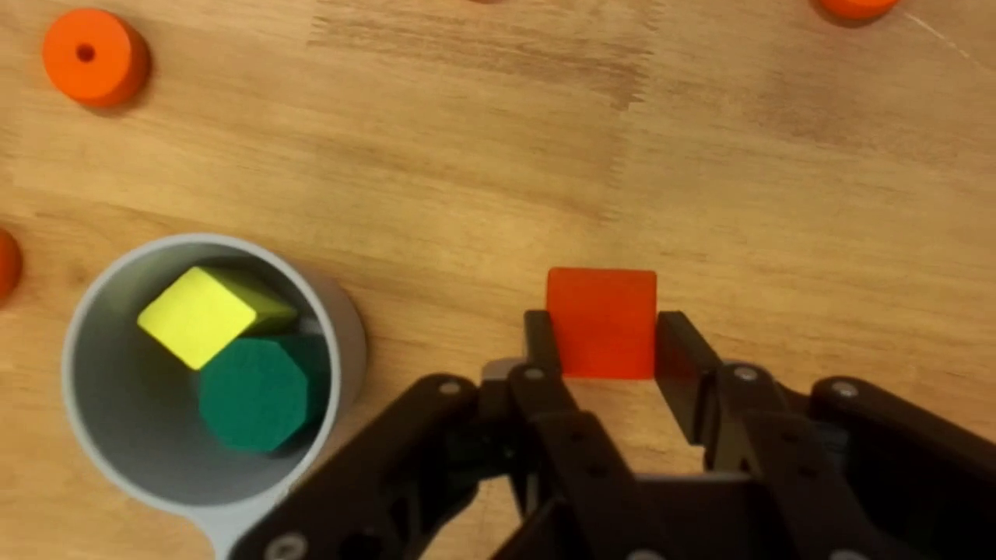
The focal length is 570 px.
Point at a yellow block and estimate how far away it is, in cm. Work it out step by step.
Pixel: (198, 318)
Opposite edges: (173, 355), (255, 281)
Span in the image = sqrt((255 - 173)**2 + (355 - 281)**2) = 110 px
Actual span ~ 3.7 cm
Distance = focal length * actual span / span in the image = 570 * 3.7 / 110 = 19.2 cm
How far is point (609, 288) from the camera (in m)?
0.172
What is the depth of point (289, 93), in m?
0.229
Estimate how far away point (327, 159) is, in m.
0.230
